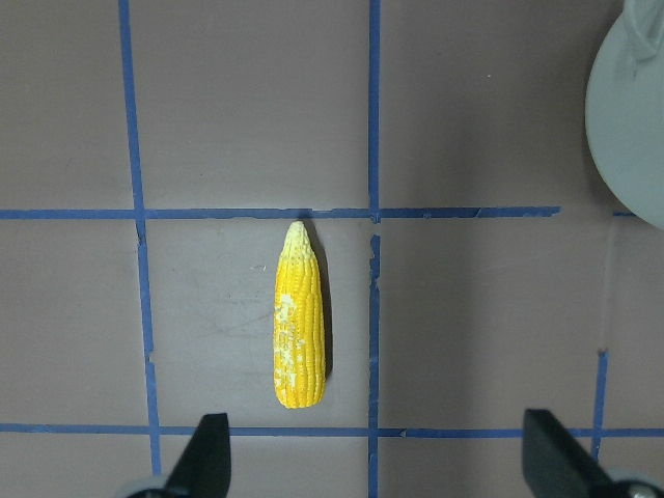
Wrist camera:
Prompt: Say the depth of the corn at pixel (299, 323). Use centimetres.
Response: 45.7

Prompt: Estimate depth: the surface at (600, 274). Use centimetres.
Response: 48.5

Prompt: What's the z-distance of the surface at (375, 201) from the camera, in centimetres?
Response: 47.9

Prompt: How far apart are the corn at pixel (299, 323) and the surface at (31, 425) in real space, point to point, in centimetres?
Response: 33.6

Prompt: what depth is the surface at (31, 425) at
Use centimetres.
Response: 53.1

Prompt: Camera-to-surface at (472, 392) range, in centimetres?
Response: 51.1

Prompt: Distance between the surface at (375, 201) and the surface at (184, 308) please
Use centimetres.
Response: 22.7

